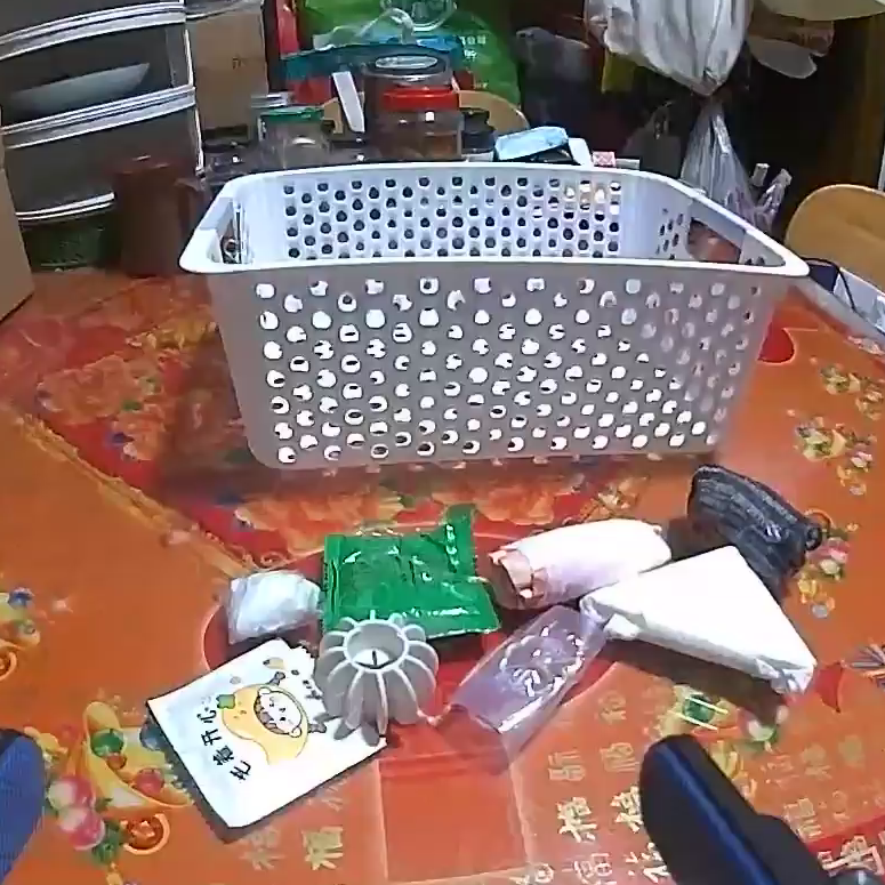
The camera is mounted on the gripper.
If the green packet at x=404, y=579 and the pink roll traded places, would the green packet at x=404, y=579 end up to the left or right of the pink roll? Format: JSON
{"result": "right"}
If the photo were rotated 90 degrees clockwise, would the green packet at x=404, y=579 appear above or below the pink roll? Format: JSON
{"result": "above"}
